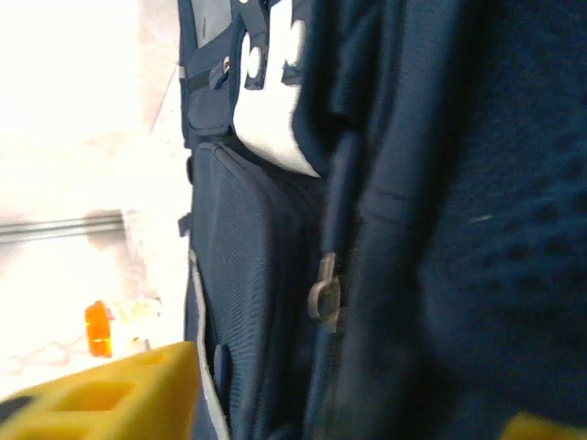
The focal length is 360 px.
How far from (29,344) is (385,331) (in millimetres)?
852

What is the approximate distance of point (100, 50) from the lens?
393 mm

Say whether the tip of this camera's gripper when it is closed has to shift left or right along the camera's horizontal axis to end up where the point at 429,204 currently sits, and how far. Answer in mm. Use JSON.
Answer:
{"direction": "right", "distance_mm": 28}

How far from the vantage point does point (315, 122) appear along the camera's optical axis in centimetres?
10.4

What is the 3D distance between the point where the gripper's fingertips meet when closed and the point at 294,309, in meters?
0.020

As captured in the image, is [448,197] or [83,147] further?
[83,147]

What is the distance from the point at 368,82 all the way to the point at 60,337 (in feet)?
2.816

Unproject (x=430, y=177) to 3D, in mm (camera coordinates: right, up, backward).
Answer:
(28, 9, -74)

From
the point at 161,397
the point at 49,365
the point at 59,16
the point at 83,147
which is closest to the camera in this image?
the point at 161,397

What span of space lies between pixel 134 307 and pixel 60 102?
1.101ft

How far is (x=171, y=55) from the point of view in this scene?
43.5 cm

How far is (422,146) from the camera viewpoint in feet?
0.242

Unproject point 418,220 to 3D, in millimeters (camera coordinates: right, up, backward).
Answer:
(26, 1, -75)

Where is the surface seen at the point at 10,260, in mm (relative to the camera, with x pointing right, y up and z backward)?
(-576, -77, -728)

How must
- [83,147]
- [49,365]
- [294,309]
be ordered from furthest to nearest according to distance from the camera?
[49,365] → [83,147] → [294,309]

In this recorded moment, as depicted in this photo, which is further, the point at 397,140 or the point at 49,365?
the point at 49,365

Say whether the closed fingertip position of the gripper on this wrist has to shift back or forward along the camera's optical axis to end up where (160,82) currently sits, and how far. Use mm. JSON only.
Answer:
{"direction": "forward", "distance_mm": 378}

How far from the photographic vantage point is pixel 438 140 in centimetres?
7.3

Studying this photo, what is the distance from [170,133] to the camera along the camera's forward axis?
1.642 ft

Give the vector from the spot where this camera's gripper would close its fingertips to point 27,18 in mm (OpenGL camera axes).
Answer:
(-247, 225, -239)

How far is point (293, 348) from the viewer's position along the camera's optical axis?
4.32 inches

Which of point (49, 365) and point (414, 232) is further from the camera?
point (49, 365)

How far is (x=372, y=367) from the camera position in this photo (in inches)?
3.14

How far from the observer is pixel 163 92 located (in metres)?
0.493

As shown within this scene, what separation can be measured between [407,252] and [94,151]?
61.4 cm

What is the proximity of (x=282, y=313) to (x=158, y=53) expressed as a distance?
420mm

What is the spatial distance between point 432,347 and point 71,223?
34.95 inches
